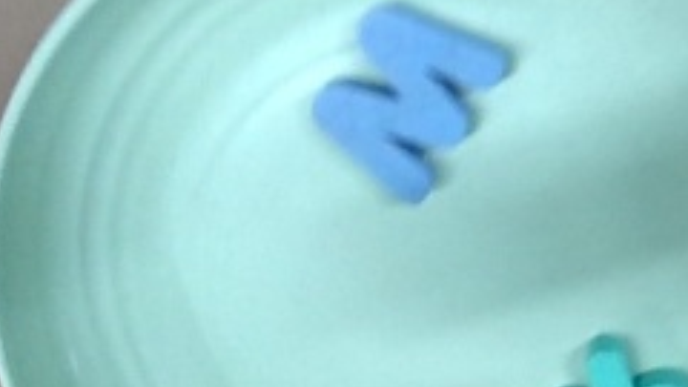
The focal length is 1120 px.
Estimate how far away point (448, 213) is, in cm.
25.2
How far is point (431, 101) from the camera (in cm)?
23.9
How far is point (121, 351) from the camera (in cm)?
26.3
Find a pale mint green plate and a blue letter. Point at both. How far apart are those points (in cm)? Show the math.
Pale mint green plate: pixel (233, 351), depth ≈ 26.8 cm
Blue letter: pixel (408, 98), depth ≈ 24.0 cm
Offset across the image ≈ 7.3 cm
Depth offset = 26.8 − 24.0 = 2.8 cm
Straight-line distance = √(offset across the image² + depth offset²) = √(7.3² + 2.8²) = 7.8 cm
